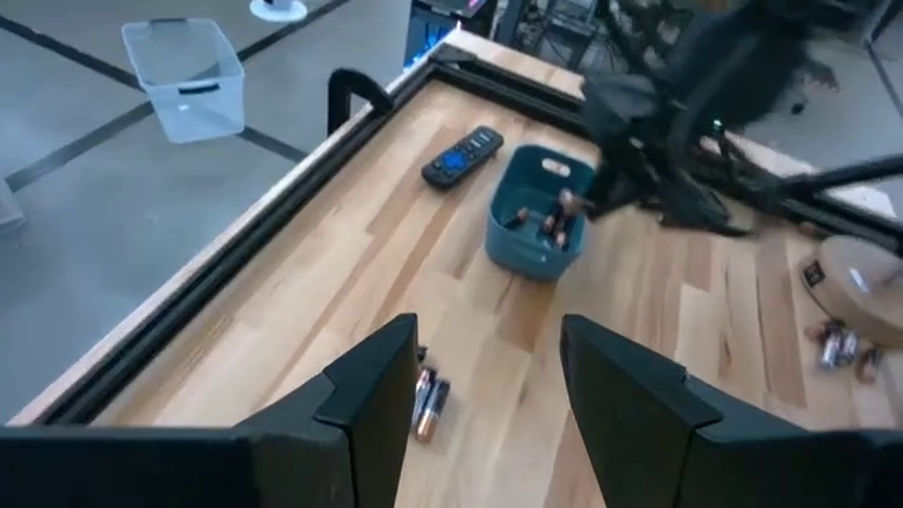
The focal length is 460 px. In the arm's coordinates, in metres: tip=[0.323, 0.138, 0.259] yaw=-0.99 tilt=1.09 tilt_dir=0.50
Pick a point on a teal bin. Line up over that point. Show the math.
Teal bin: at (534, 226)
Going straight down, the gripper lands: below the image
Offset right in the image ≈ 0.120 m
Offset up in the image ≈ 0.322 m
Image right, in the arm's axes = (cos(yaw), sin(yaw)) = (cos(-0.99), sin(-0.99)) = (0.549, -0.836)
Image up, in the arm's axes = (-sin(yaw), cos(yaw)) = (0.836, 0.549)
Move = offset right × image right + offset up × image up = 0.120 × (0.549, -0.836) + 0.322 × (0.836, 0.549) = (0.335, 0.076) m
New position = tip + move = (0.323, 0.138) + (0.335, 0.076) = (0.658, 0.214) m
Length of the move = √(0.335² + 0.076²) = 0.344 m
Lined up before the move (within 0.02 m)? 0.344 ≥ 0.02, so no
